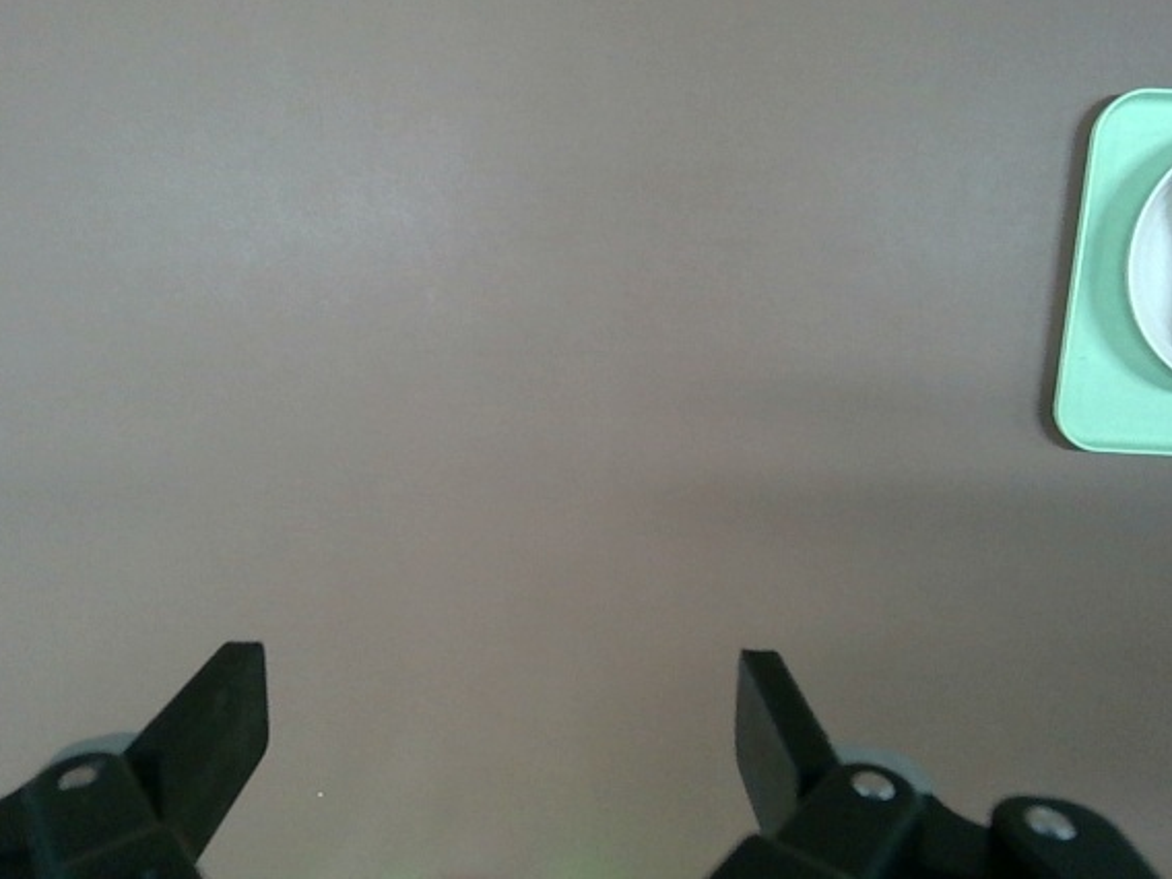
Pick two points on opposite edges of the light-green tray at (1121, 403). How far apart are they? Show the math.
Physical size ≈ 26.6 cm
Opposite edges: (1130, 93), (1130, 452)
Size in the image = 452 − 93 = 359 px
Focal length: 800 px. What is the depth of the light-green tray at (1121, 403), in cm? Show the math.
Depth = focal length × physical size / size in the image = 800 × 26.6 / 359 = 59.3 cm
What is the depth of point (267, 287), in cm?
61.7
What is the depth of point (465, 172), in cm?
60.1
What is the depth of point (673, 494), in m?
0.63
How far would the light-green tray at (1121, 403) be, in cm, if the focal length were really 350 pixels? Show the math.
Depth = focal length × physical size / size in the image = 350 × 26.6 / 359 = 25.9 cm
